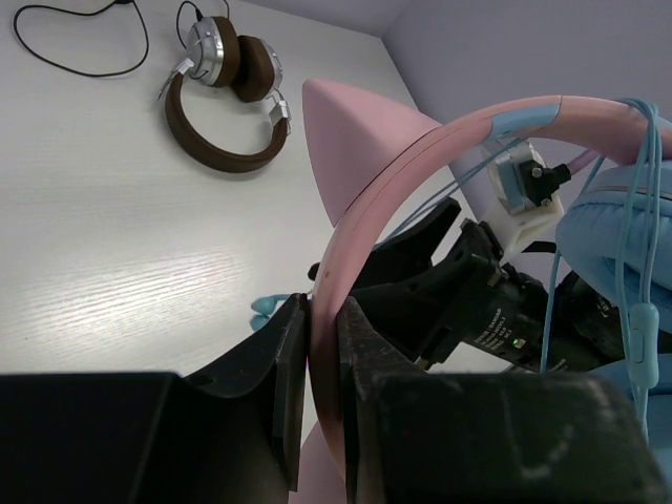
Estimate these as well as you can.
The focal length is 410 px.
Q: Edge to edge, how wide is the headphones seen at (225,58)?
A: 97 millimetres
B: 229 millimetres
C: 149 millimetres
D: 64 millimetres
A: C: 149 millimetres
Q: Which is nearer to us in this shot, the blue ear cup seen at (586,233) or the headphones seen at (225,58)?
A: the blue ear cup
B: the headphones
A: A: the blue ear cup
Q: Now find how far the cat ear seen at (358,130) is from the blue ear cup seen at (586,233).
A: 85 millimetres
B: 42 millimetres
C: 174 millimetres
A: A: 85 millimetres
